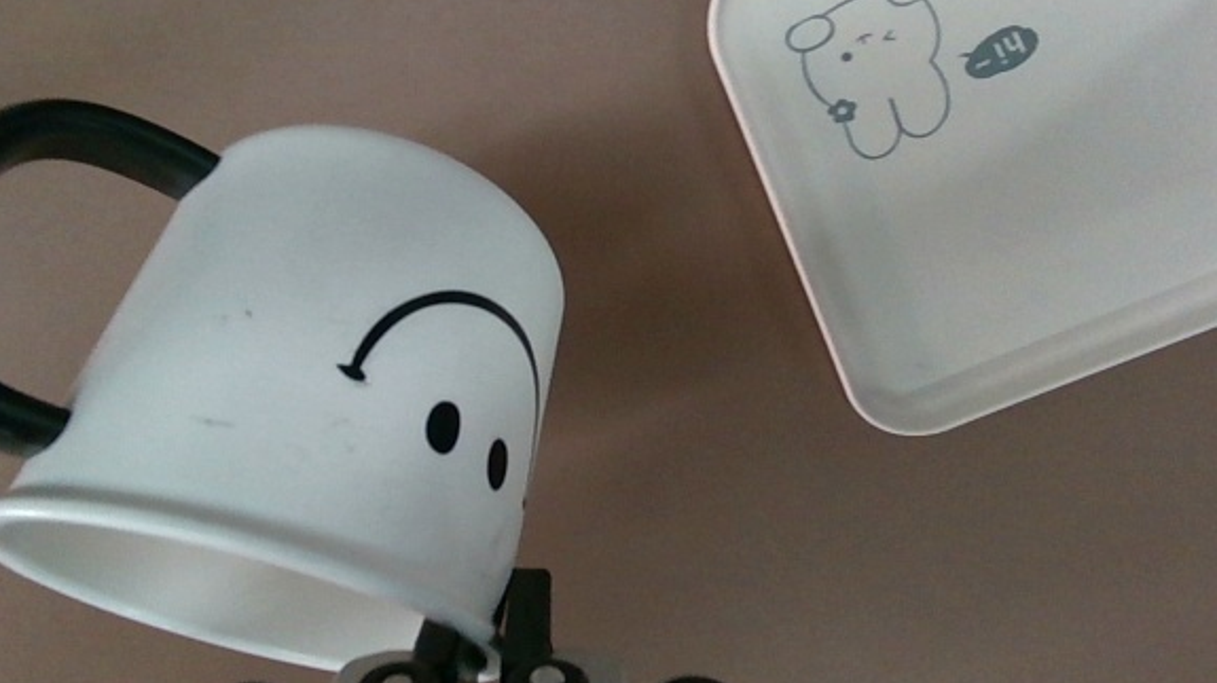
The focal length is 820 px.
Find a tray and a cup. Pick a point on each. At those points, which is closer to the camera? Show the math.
Tray: at (966, 53), depth ≈ 31.6 cm
Cup: at (278, 472), depth ≈ 11.1 cm
Comparison: 11.1 < 31.6
Answer: cup
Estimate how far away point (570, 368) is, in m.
0.362
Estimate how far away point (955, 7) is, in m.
0.310
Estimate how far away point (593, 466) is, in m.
0.376
